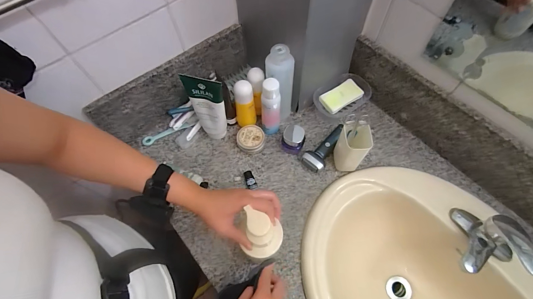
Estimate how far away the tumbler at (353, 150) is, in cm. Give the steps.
Endpoints: (365, 124), (344, 171)
Actual size: about 11.8 cm
Size in the image = sqrt((365 - 344)^2 + (171 - 124)^2) = 51 px
Focal length: about 270 px
Distance = focal length * actual size / size in the image = 270 * 11.8 / 51 = 62.5 cm
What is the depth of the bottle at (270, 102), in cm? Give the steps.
Endpoints: (270, 77), (270, 134)
Actual size: about 13.4 cm
Size in the image = 134 - 77 = 57 px
Distance = focal length * actual size / size in the image = 270 * 13.4 / 57 = 63.5 cm
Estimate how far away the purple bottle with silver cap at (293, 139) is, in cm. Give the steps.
Endpoints: (293, 124), (293, 154)
Actual size: about 7.4 cm
Size in the image = 154 - 124 = 30 px
Distance = focal length * actual size / size in the image = 270 * 7.4 / 30 = 66.6 cm
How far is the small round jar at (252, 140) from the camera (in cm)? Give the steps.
Endpoints: (236, 139), (265, 139)
Actual size: about 7.2 cm
Size in the image = 265 - 236 = 29 px
Distance = focal length * actual size / size in the image = 270 * 7.2 / 29 = 67.0 cm
